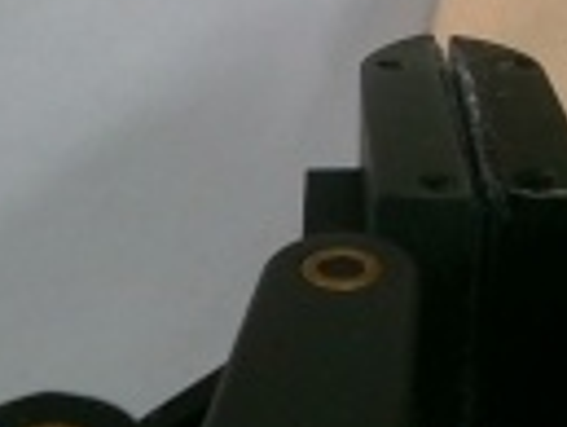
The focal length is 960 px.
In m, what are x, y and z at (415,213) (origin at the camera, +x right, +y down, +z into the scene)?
(0.011, 0.000, 0.077)

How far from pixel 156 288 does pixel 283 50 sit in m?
0.04

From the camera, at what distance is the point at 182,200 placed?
118mm

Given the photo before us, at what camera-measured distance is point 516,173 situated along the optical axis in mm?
78

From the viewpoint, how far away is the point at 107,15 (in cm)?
12.2

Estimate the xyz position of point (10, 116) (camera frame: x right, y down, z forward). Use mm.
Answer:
(-33, -12, 117)

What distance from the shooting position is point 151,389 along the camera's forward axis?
0.11 m

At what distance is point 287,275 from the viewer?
0.236ft

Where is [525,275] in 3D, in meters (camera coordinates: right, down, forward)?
(0.020, 0.005, 0.077)

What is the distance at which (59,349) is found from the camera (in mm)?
112

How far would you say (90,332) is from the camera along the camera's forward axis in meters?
0.11

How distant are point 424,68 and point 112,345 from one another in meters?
0.05

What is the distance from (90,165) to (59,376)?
25mm

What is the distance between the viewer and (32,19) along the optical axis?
0.12 m

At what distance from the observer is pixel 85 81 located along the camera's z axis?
0.392 ft

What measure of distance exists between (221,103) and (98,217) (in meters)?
0.02

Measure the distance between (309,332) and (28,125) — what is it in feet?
0.21
